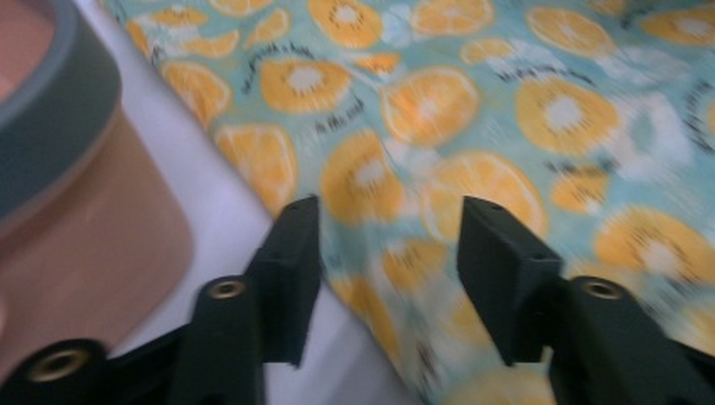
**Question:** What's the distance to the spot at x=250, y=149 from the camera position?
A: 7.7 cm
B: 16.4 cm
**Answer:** B: 16.4 cm

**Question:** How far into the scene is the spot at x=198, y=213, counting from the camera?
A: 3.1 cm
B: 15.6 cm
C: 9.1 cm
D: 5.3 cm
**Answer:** B: 15.6 cm

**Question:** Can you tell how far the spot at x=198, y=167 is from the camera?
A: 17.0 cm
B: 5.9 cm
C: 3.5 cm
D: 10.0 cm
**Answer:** A: 17.0 cm

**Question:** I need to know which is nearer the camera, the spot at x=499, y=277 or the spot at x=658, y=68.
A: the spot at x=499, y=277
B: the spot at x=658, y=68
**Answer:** A: the spot at x=499, y=277

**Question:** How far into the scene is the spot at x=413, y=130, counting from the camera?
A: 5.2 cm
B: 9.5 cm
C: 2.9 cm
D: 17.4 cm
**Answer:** D: 17.4 cm

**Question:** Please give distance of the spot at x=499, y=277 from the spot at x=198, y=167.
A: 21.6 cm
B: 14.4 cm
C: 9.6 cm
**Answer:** B: 14.4 cm

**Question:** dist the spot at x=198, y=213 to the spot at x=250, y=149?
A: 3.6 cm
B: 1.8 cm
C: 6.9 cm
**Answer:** A: 3.6 cm

